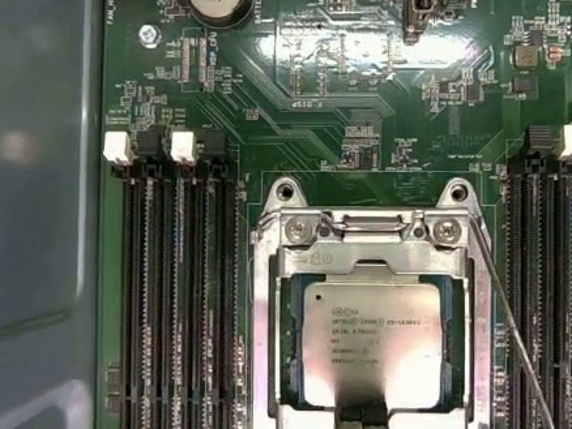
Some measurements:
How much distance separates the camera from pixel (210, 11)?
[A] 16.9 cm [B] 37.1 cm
A

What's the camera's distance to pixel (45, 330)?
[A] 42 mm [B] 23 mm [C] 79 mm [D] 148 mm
D

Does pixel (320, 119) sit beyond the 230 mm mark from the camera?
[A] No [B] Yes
A

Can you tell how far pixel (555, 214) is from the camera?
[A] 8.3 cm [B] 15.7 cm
B

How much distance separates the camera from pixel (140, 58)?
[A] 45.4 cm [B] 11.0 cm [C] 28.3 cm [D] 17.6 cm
D

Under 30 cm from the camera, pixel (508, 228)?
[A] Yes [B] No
A

